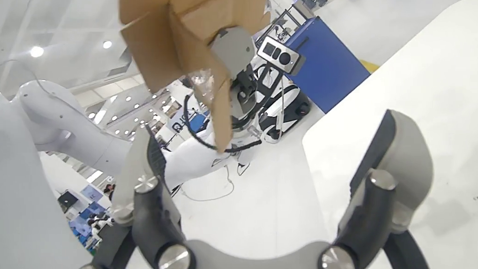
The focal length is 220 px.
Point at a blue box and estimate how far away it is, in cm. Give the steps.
Pixel: (331, 72)
Edge pixels: (297, 85), (343, 43)
Size in the image = sqrt((343 - 297)^2 + (85 - 43)^2) = 62 px
Physical size ≈ 38.5 cm
Depth = focal length * physical size / size in the image = 220 * 38.5 / 62 = 136.6 cm
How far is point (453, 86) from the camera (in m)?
0.41
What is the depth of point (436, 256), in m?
0.25
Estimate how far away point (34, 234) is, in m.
0.27
